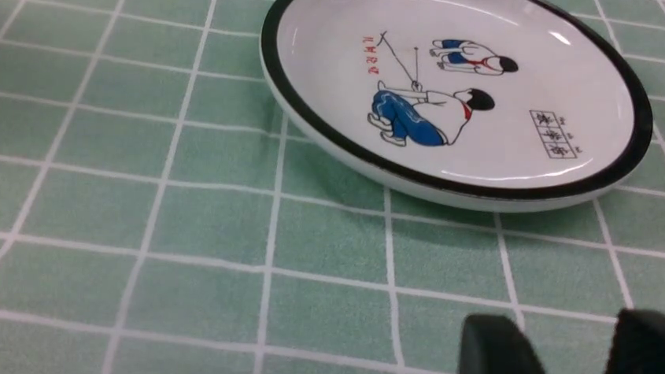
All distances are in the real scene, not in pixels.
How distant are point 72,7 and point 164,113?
99 mm

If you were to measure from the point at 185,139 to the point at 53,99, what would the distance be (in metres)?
0.07

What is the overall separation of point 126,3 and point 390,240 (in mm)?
205

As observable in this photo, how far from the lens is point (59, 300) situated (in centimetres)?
24.9

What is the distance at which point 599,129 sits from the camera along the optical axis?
0.36 meters

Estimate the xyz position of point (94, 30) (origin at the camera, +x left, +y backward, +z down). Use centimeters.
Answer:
(12.3, -36.5, -8.1)

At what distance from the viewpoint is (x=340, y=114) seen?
34.3 cm

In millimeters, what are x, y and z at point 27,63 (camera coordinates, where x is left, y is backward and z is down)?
(146, -338, -59)

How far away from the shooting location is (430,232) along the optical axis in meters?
0.30

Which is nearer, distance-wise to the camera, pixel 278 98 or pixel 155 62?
pixel 278 98

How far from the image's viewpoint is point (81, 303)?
25.0 cm

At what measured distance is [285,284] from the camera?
27.1 centimetres

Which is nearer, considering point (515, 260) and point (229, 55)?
point (515, 260)

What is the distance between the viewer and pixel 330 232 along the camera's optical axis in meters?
0.29

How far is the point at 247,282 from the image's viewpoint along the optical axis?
10.58 inches

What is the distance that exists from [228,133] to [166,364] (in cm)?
12.2

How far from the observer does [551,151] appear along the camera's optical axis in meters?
0.35

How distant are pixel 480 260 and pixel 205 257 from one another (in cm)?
11.3

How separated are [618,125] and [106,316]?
255 mm

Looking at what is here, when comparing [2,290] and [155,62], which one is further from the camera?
[155,62]

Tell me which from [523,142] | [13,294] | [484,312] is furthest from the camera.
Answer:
[523,142]

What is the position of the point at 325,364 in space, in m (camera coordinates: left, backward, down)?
(0.003, -0.250, 0.062)

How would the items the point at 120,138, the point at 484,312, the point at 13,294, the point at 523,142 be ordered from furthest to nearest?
the point at 523,142 > the point at 120,138 > the point at 484,312 > the point at 13,294
